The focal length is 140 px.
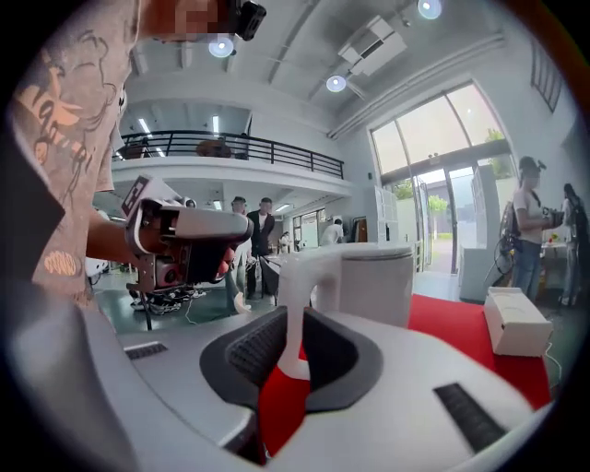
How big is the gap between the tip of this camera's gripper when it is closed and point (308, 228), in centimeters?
432.8

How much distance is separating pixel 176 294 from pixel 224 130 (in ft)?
13.868

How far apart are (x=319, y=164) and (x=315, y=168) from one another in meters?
0.126

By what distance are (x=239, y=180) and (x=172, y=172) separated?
1.248 meters

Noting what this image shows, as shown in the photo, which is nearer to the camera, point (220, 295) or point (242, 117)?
point (220, 295)

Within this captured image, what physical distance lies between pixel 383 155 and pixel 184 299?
467.5cm

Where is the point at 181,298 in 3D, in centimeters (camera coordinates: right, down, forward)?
(-158.8, 86.4, 150.8)

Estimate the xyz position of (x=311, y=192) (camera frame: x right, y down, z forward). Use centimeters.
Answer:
(35.4, -102.9, 319.4)

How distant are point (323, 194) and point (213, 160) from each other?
8.300 feet

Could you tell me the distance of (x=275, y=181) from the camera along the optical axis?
263.5 centimetres

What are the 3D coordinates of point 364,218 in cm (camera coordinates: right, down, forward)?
(143.2, -37.1, 273.4)

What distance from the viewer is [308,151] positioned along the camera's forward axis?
2.990m

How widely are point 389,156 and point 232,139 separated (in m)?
3.484

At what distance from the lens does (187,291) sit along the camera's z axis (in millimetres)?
1731

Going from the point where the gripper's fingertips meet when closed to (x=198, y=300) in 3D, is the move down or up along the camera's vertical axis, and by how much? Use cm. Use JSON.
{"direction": "down", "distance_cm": 88.9}

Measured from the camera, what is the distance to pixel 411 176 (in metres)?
2.208

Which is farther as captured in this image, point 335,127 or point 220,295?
point 335,127

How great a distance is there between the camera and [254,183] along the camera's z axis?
2.609 meters

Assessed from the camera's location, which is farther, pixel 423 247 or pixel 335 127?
pixel 335 127

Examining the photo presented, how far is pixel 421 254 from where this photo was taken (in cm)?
222.2

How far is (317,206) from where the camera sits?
4.049m

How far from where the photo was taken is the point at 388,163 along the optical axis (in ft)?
8.553

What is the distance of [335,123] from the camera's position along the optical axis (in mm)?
3303

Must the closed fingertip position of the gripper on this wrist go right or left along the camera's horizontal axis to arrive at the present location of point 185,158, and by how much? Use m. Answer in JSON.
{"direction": "left", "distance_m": 1.955}

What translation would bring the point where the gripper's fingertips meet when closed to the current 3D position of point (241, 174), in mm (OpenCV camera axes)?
(-1023, -1197, 2282)
